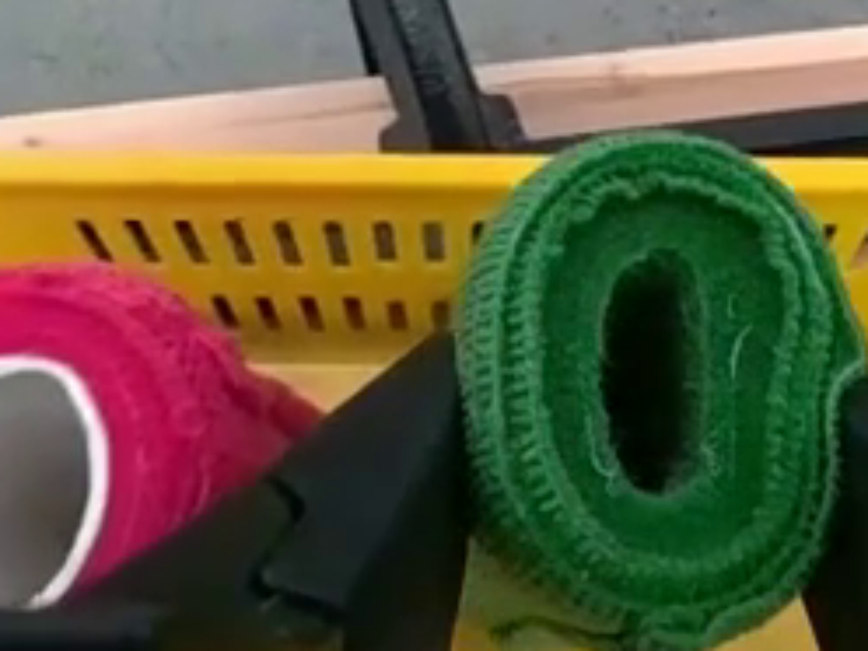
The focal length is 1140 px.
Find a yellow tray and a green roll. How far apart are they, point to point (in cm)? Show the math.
Yellow tray: pixel (309, 246), depth ≈ 16.4 cm
Green roll: pixel (659, 334), depth ≈ 9.9 cm
Offset across the image ≈ 4.3 cm
Depth offset = 16.4 − 9.9 = 6.5 cm
Distance = √(offset across the image² + depth offset²) = √(4.3² + 6.5²) = 7.8 cm
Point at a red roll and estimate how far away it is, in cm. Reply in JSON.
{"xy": [36, 411], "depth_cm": 9.3}
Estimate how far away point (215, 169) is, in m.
0.151
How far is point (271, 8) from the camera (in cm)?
117.5
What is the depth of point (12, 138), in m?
0.212
